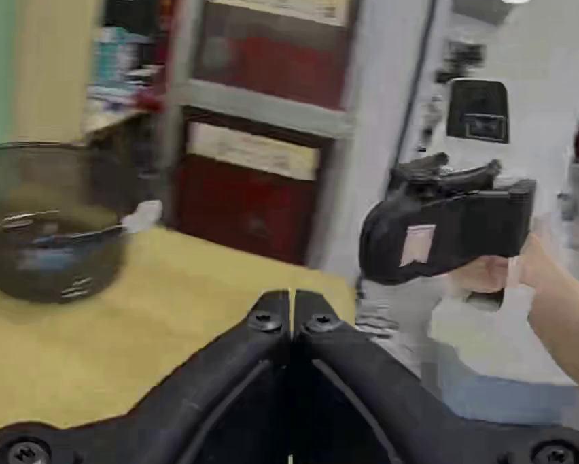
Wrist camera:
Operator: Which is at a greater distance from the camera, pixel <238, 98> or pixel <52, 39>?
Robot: pixel <238, 98>
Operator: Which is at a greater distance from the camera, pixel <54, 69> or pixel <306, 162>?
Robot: pixel <306, 162>
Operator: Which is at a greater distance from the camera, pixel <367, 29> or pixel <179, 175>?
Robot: pixel <179, 175>
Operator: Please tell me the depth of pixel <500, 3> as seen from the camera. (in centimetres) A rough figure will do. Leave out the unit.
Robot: 499
